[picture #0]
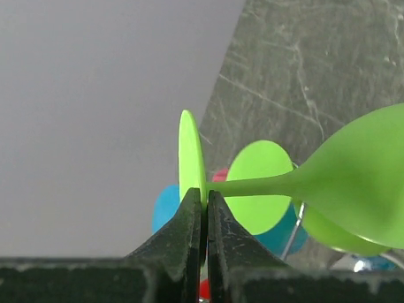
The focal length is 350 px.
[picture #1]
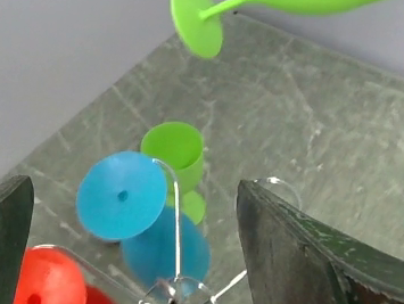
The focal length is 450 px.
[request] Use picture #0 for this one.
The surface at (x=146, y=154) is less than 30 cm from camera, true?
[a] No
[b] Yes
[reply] [a]
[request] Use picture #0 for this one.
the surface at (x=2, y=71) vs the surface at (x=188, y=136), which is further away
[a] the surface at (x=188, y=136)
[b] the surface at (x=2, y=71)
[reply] [b]
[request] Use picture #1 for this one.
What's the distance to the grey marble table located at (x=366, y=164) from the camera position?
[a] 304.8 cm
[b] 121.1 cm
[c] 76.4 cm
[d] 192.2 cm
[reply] [c]
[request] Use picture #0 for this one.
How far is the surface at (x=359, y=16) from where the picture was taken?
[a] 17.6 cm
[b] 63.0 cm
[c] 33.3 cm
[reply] [b]
